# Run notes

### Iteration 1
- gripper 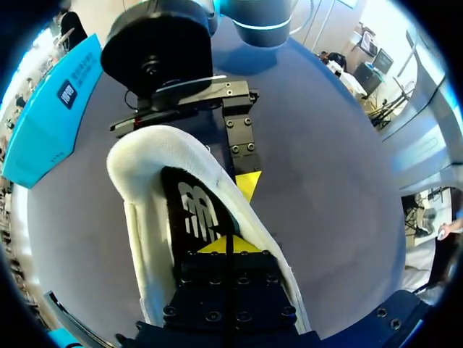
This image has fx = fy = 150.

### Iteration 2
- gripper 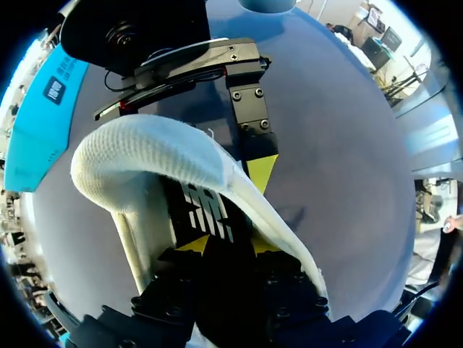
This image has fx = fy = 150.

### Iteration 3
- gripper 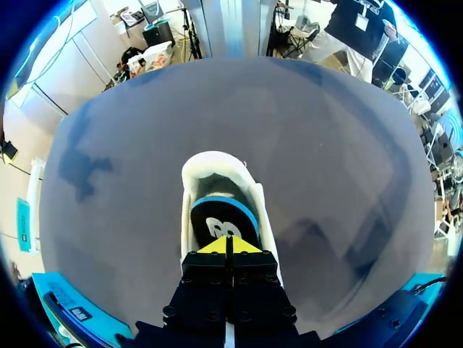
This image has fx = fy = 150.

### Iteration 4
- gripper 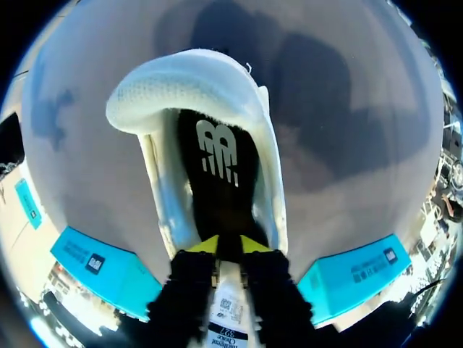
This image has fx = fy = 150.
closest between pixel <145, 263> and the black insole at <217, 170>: black insole at <217, 170>
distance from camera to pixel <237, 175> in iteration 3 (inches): 3.9
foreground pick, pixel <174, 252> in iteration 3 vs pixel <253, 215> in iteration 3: pixel <253, 215> in iteration 3
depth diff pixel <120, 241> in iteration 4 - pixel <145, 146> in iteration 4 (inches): 7.6
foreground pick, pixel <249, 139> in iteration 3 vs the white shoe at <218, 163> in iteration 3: white shoe at <218, 163> in iteration 3
